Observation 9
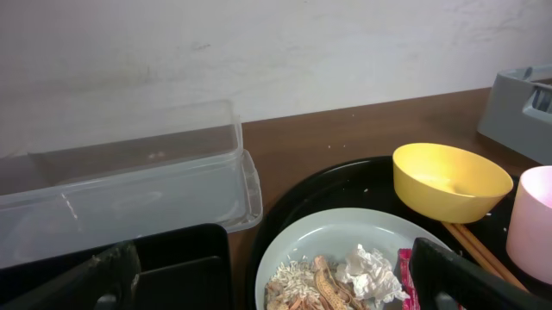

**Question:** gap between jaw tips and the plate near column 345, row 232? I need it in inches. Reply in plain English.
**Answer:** approx 9.3 inches

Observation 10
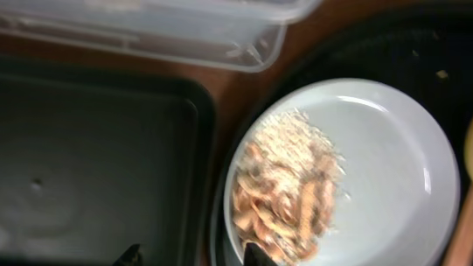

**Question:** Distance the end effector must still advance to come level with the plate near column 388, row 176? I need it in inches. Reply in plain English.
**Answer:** Close to 5.4 inches.

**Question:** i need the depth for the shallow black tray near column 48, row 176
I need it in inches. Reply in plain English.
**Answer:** Estimated at 9.0 inches.

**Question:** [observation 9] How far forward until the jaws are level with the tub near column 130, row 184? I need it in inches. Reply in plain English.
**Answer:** The tub near column 130, row 184: 6.8 inches.

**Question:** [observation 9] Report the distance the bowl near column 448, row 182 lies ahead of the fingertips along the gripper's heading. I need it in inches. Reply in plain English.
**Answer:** Estimated 9.3 inches.

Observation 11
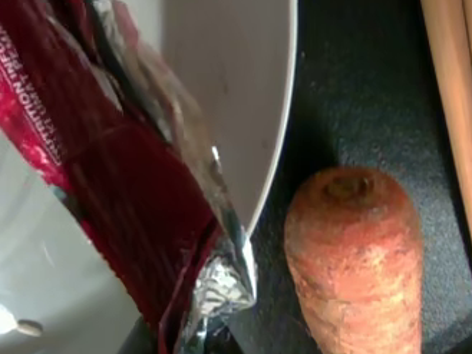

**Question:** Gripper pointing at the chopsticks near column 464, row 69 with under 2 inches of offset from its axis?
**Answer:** Nope

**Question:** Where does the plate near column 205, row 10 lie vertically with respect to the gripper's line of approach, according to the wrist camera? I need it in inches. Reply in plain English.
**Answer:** Roughly 2.4 inches up.

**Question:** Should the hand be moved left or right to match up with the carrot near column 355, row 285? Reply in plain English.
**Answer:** My answer: right.

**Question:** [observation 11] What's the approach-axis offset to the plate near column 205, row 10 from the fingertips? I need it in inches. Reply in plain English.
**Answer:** 0.8 inches in the pointing direction.

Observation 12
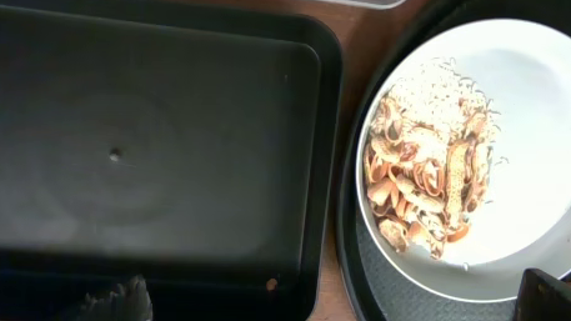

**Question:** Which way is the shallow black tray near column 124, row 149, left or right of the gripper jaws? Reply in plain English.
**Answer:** The shallow black tray near column 124, row 149? left.

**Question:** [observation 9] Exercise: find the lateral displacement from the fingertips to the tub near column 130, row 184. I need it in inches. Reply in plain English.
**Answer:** About 5.9 inches to the left, I think.

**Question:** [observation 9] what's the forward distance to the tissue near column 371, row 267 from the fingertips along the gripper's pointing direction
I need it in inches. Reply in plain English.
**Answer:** Approx. 4.9 inches.

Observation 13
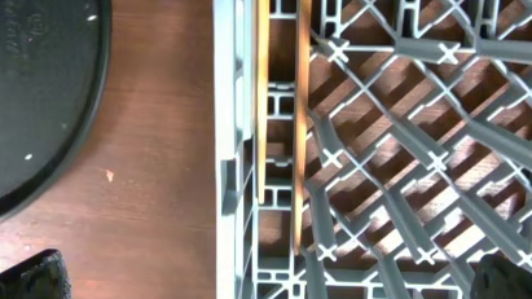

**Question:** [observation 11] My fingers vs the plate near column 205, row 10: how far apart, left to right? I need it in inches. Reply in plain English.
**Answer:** Close to 0.2 inches to the right.

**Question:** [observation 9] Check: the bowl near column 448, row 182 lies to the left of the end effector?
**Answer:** Nope

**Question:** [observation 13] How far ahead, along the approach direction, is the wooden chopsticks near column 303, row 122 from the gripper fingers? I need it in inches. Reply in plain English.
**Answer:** 7.6 inches in the pointing direction.

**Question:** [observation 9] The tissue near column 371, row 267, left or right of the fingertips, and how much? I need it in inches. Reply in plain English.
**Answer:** About 3.6 inches to the right.

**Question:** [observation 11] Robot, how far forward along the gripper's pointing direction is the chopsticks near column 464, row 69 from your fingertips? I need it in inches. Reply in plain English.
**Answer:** The chopsticks near column 464, row 69 are 1.3 inches ahead.

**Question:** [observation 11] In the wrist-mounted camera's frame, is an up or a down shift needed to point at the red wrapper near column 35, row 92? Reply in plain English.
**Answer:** Nudge it up.

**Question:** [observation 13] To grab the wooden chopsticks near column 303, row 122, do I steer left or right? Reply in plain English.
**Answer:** Pretty sure it's right.

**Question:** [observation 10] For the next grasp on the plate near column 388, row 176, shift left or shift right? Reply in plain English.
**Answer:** Right, no doubt.

